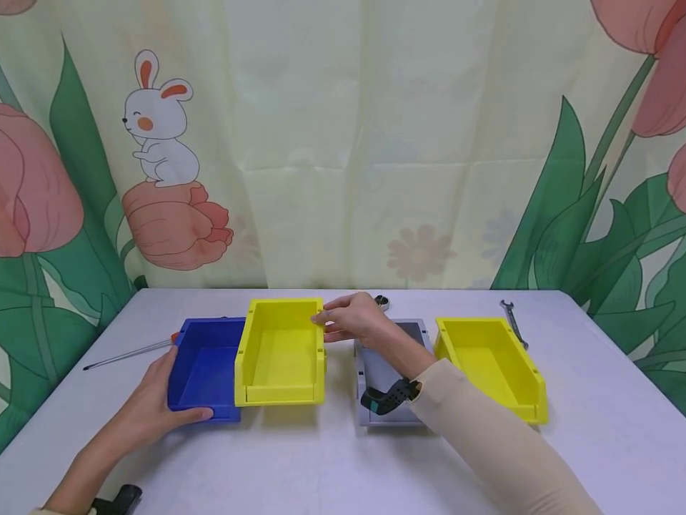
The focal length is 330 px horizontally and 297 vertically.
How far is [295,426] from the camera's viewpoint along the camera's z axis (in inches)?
19.75

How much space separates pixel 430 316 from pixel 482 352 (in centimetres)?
13.1

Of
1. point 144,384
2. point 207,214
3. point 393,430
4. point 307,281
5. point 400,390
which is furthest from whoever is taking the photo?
point 307,281

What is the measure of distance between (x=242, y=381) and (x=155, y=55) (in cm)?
57.3

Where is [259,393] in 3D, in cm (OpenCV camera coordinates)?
(-11.6, 20.6, 45.4)

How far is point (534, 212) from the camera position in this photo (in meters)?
0.686

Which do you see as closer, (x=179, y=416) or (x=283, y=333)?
(x=179, y=416)

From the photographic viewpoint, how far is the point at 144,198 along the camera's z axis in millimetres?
652

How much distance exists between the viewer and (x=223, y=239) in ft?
2.435

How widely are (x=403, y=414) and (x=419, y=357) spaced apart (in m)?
0.107

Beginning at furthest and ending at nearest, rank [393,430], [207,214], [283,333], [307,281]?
[307,281] → [207,214] → [283,333] → [393,430]

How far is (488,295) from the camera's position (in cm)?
78.1

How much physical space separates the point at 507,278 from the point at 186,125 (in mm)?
758

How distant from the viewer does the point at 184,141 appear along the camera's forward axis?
60.9 cm

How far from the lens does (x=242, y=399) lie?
1.484 ft

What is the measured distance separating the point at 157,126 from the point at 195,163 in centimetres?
8.8

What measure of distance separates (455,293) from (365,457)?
0.454 m

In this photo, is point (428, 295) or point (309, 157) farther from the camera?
point (428, 295)

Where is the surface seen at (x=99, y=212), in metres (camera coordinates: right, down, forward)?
(-0.507, -0.103, 0.677)

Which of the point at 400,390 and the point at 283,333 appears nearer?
the point at 400,390

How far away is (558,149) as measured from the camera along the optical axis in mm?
617

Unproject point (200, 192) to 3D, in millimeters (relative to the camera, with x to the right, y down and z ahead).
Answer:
(-290, -146, 669)

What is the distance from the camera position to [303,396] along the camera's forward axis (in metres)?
0.457
